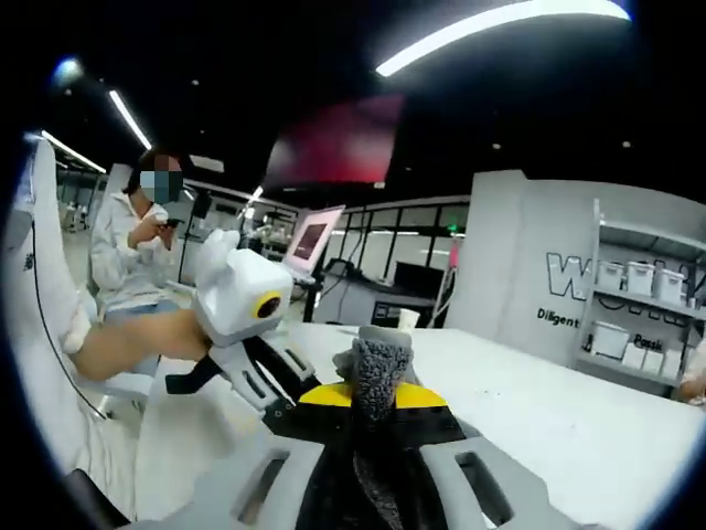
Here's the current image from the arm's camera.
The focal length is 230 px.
Prompt: distance from the surface at (489, 382) to the surface at (484, 389)?
A) 3.9cm
B) 5.9cm
Response: B

Prompt: I'd like the distance from the camera to the paper cup at (409, 321).
A) 82.1cm
B) 40.3cm
Response: A

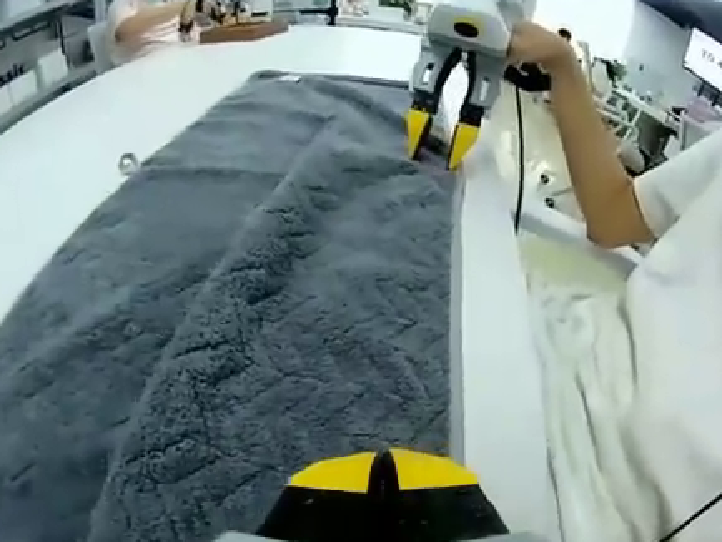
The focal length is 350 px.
Prompt: distance from the surface at (178, 127) to the grey towel at (255, 298)?
A) 7.0cm
B) 19.6cm
C) 11.7cm
D) 32.8cm
Response: D

Prompt: I'd like the distance from the camera to the surface at (529, 451).
A) 7.1cm
B) 14.2cm
Response: B

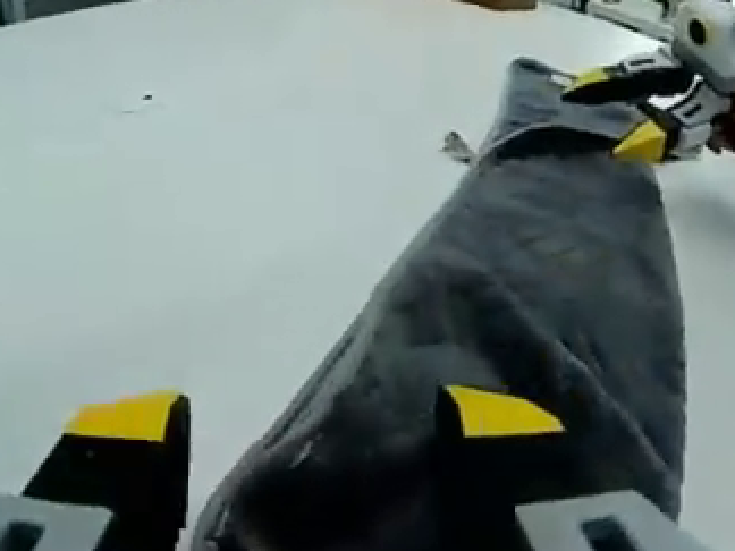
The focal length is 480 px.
Prompt: distance from the surface at (402, 481) to the grey towel at (547, 300)?
A) 13.5cm
B) 3.0cm
C) 6.4cm
D) 1.4cm
Response: A

Prompt: I'd like the distance from the camera to the surface at (491, 94).
A) 25.2cm
B) 111.6cm
C) 53.1cm
Response: C

